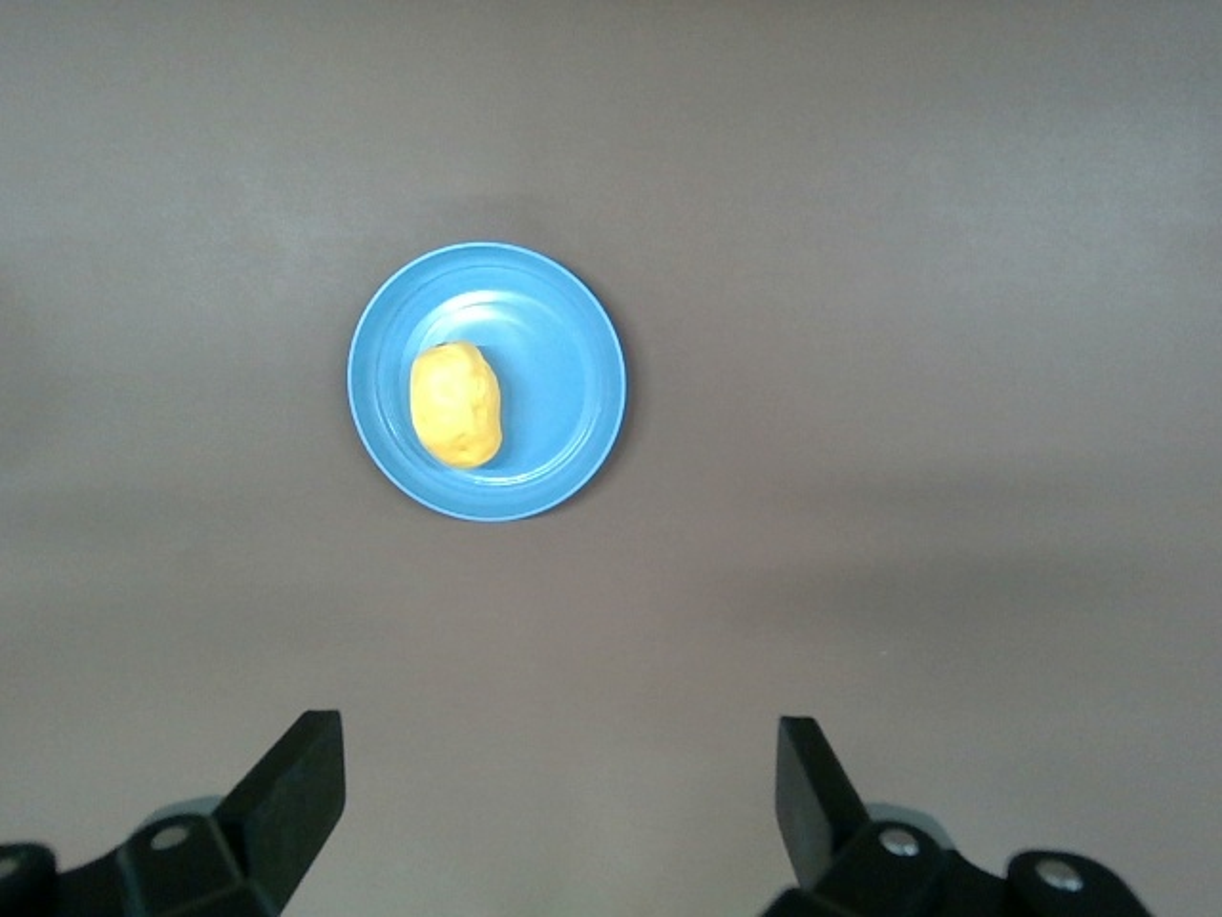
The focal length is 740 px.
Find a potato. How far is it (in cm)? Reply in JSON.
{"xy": [457, 405], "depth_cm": 50.4}
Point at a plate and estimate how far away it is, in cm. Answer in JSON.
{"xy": [566, 383], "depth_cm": 54.0}
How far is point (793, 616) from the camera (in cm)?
57.5
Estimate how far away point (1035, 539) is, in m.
0.561
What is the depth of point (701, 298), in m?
0.536
